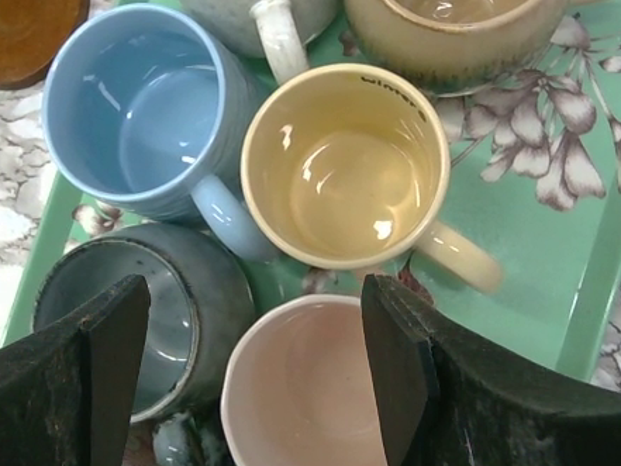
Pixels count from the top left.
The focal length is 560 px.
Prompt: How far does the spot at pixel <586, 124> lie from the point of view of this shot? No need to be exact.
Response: 0.30 meters

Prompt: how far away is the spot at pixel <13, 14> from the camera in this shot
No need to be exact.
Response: 0.35 meters

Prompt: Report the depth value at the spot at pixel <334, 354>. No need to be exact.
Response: 0.28 meters

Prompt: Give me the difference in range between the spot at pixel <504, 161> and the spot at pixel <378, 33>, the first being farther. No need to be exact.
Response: 0.06 meters

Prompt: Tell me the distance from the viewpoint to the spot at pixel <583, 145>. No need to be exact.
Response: 0.29 meters

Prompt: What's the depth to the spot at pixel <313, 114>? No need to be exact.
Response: 0.25 meters

